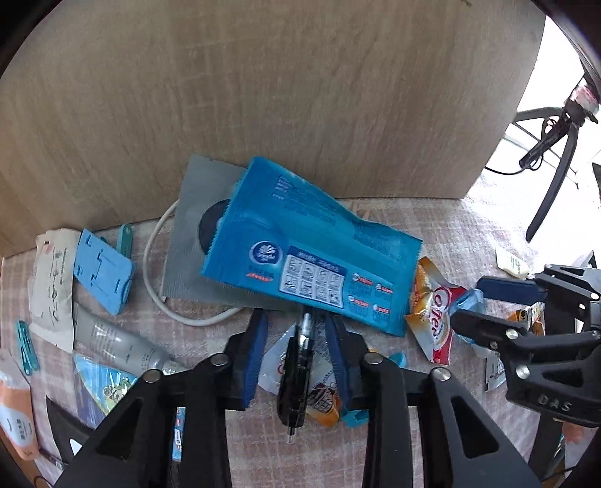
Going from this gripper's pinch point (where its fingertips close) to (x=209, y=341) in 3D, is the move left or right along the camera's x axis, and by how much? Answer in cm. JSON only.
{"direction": "left", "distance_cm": 5.0}

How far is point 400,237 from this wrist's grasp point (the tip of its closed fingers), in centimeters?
8.0

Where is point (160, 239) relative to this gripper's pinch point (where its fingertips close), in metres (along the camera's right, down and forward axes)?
(-0.090, -0.045, 0.003)

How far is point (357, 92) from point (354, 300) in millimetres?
106

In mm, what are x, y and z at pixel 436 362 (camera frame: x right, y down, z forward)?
(91, 70, 118)

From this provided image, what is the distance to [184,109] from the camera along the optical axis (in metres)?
0.08

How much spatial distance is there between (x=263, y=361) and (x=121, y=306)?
0.09 metres

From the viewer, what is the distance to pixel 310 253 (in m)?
0.12

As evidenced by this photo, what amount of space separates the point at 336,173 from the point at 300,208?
0.121 ft

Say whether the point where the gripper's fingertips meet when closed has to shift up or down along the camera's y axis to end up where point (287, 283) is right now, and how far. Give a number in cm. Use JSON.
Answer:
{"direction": "up", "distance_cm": 2.1}

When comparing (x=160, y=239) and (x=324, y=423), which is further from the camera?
(x=160, y=239)

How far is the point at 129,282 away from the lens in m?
0.11

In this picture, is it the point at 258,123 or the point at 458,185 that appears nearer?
the point at 258,123

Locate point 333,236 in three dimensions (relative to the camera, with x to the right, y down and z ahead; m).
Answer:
(0.019, -0.010, 0.121)

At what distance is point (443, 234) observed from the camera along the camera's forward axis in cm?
15.5

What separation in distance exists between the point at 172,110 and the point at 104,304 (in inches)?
4.65

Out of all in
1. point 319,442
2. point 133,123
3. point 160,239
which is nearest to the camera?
point 133,123

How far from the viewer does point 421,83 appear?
0.260ft

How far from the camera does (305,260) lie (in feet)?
0.37

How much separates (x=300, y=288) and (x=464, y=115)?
0.470 ft

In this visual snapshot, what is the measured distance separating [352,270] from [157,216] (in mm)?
129

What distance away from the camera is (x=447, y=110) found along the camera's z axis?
92mm

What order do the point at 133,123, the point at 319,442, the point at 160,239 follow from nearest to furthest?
the point at 133,123 → the point at 319,442 → the point at 160,239

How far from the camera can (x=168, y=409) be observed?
2.24 inches

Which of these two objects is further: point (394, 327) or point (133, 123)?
point (394, 327)

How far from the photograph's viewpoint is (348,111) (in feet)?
0.31

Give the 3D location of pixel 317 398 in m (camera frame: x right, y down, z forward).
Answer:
(0.011, 0.076, 0.106)
